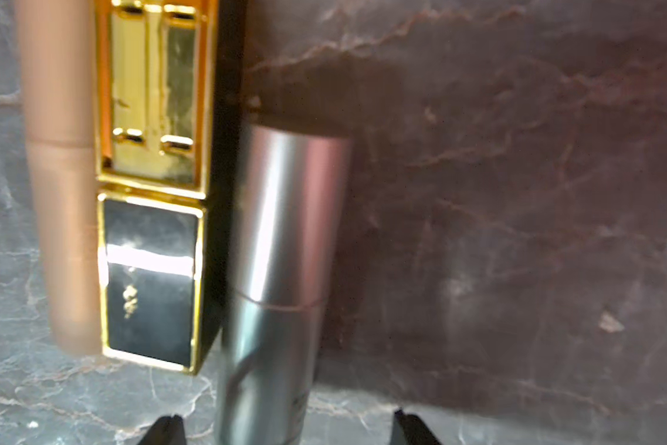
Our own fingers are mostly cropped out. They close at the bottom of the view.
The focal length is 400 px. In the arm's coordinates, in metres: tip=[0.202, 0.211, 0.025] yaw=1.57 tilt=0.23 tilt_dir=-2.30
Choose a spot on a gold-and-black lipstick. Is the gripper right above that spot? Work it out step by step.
Gold-and-black lipstick: pixel (155, 164)
Going straight down, the gripper lands at: (286, 441)
Offset right in the picture ≈ -0.025 m
Offset up in the picture ≈ 0.063 m
Picture right, in the arm's axes = (cos(yaw), sin(yaw)) = (cos(1.57), sin(1.57)) = (0.001, 1.000)
Picture up, in the arm's axes = (-sin(yaw), cos(yaw)) = (-1.000, 0.001)
Move = offset right × picture right + offset up × picture up = -0.025 × (0.001, 1.000) + 0.063 × (-1.000, 0.001) = (-0.063, -0.025) m
Goal = tip + move = (0.202, 0.211) + (-0.063, -0.025) = (0.139, 0.186) m
Length of the move = √((-0.063)² + (-0.025)²) = 0.068 m
Lined up (within 0.02 m)? 0.068 ≥ 0.02, so no
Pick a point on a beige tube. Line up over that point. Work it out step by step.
Beige tube: pixel (57, 145)
Going straight down, the gripper lands at: (286, 441)
Offset right in the picture ≈ -0.048 m
Offset up in the picture ≈ 0.065 m
Picture right, in the arm's axes = (cos(yaw), sin(yaw)) = (cos(1.57), sin(1.57)) = (0.001, 1.000)
Picture up, in the arm's axes = (-sin(yaw), cos(yaw)) = (-1.000, 0.001)
Move = offset right × picture right + offset up × picture up = -0.048 × (0.001, 1.000) + 0.065 × (-1.000, 0.001) = (-0.065, -0.048) m
Goal = tip + move = (0.202, 0.211) + (-0.065, -0.048) = (0.137, 0.163) m
Length of the move = √((-0.065)² + (-0.048)²) = 0.081 m
Lined up before the move (within 0.02 m)? 0.081 ≥ 0.02, so no
